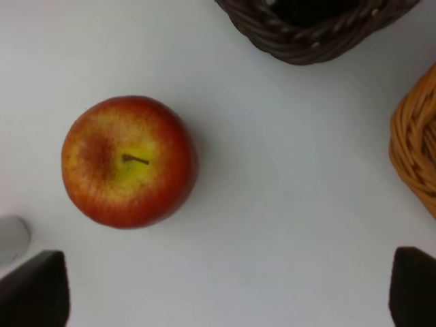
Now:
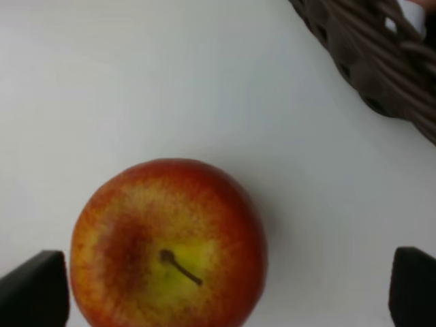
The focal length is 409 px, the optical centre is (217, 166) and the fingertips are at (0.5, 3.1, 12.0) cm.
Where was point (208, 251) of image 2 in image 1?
[151, 148]
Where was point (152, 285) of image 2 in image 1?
[118, 175]
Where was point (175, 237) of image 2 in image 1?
[129, 144]
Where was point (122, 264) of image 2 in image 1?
[97, 164]
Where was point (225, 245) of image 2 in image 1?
[162, 143]
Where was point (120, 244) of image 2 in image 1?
[94, 152]
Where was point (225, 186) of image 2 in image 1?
[160, 107]
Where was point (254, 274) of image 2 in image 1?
[184, 160]
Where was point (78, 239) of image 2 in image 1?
[65, 153]
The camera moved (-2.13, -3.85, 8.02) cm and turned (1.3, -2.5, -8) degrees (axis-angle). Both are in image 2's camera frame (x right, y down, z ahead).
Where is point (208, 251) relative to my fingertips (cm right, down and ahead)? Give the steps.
Same point in image 1: (151, 148)
Lens distortion: small
Corrected for the turn = (151, 148) rotated by (-1.3, 2.5, 8) degrees = (172, 150)
Parallax in y = 150 - 251 = -101 px
Pixels from centre = 150 - 166 = -16 px
Depth = (focal length · move down - pixels from centre · move ahead) / parallax = (409 · (-3.85) - (-16) · 8.02) / (-101) = (-1574.65 - (-128.32)) / (-101) = -1446.33 / (-101) = 14.3 cm
Right of the camera = (x - centre x) · depth / focal length = (208 - 217) · 14.3 / 409 = -0.3 cm
Down from the camera = (y - centre y) · depth / focal length = (251 - 166) · 14.3 / 409 = 3.0 cm
Offset = (right, down, depth) - fingertips = (-0.3, 3.0, 14.3) - (0.5, 3.1, 12.0) = (-0.8, -0.1, 2.3) cm
Between the fingers? no
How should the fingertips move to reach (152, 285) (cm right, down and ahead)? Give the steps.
Same point in image 1: (118, 175)
Lens distortion: small
Corrected for the turn = (118, 175) rotated by (-1.3, 2.5, 8) degrees = (136, 172)
Parallax in y = 172 - 285 = -113 px
Pixels from centre = 172 - 166 = 6 px
Depth = (focal length · move down - pixels from centre · move ahead) / parallax = (409 · (-3.85) - 6 · 8.02) / (-113) = (-1574.65 - 48.12) / (-113) = -1622.77 / (-113) = 14.4 cm
Right of the camera = (x - centre x) · depth / focal length = (152 - 217) · 14.4 / 409 = -2.3 cm
Down from the camera = (y - centre y) · depth / focal length = (285 - 166) · 14.4 / 409 = 4.2 cm
Offset = (right, down, depth) - fingertips = (-2.3, 4.2, 14.4) - (0.5, 3.1, 12.0) = (-2.8, 1.1, 2.4) cm
Between the fingers? no
